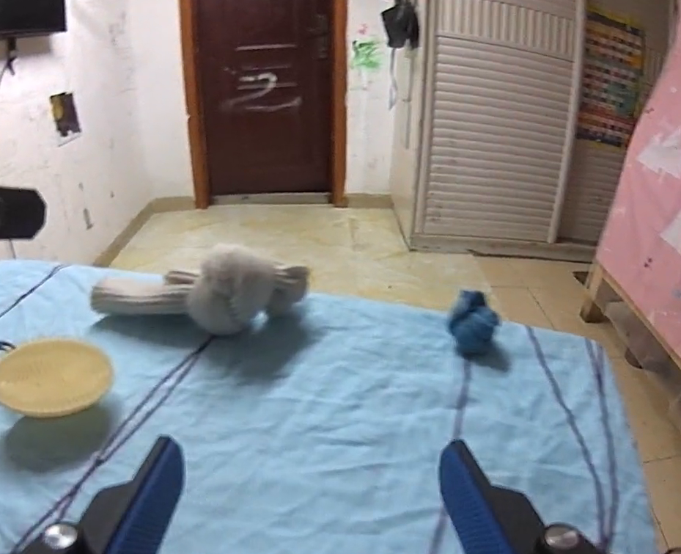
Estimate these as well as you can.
Given the shallow yellow basket near column 52, row 376 and the dark door near column 267, row 45, return the one closer to the camera.
The shallow yellow basket
Given the spot at pixel column 6, row 304 and the light blue tablecloth near column 303, row 500, return the one closer to the camera.
The light blue tablecloth near column 303, row 500
Given the small blue crumpled wad near column 473, row 321 and the spot at pixel column 309, row 89, return the one closer to the camera.
The small blue crumpled wad near column 473, row 321
